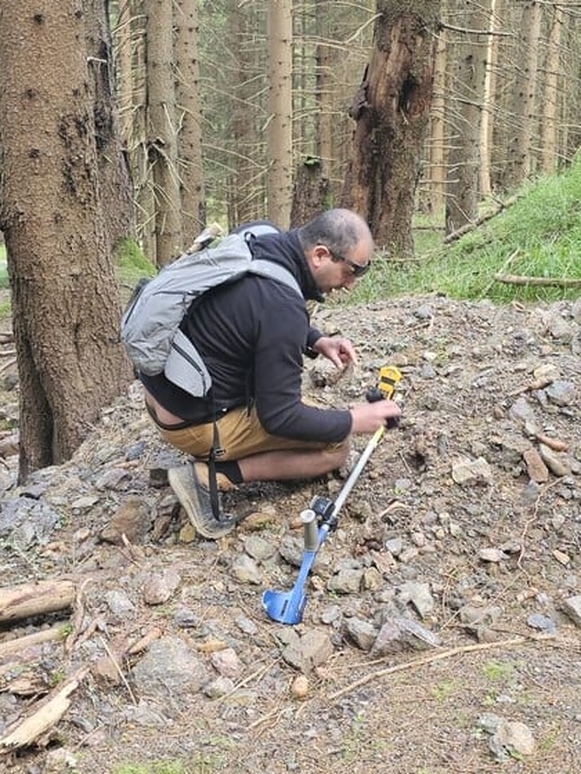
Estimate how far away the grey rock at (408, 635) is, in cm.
300.4
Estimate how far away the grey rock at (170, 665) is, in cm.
281.8
